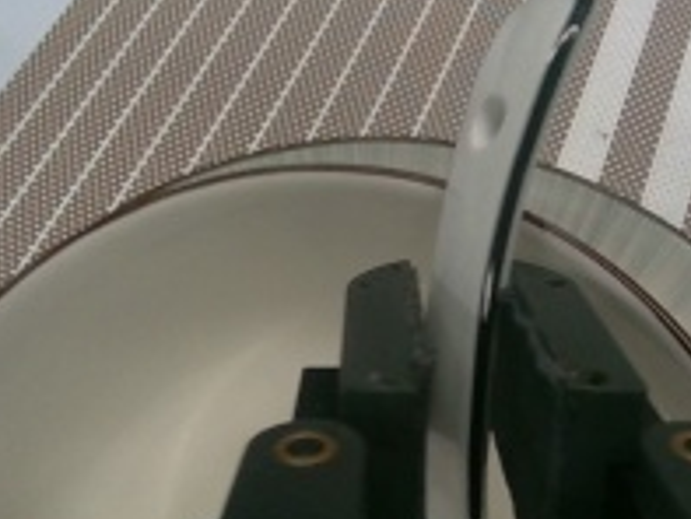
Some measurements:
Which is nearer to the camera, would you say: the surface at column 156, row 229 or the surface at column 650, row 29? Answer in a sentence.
The surface at column 156, row 229 and the surface at column 650, row 29 differ in depth, and the closer of them is the surface at column 156, row 229.
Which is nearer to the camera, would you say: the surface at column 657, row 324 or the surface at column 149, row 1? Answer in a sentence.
The surface at column 657, row 324 and the surface at column 149, row 1 differ in depth, and the closer of them is the surface at column 657, row 324.
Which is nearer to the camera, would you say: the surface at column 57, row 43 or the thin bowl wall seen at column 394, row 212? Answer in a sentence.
The surface at column 57, row 43 and the thin bowl wall seen at column 394, row 212 differ in depth, and the closer of them is the thin bowl wall seen at column 394, row 212.
